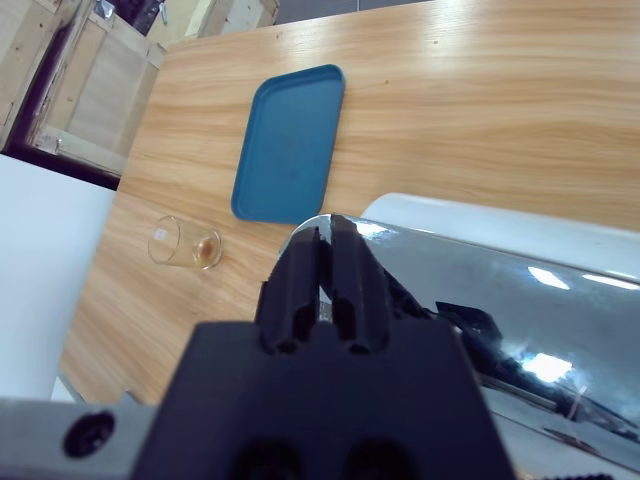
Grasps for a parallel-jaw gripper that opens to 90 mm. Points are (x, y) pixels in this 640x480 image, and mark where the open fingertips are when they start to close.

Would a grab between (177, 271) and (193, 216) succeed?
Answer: Yes

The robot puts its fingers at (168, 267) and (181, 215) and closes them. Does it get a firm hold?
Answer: Yes

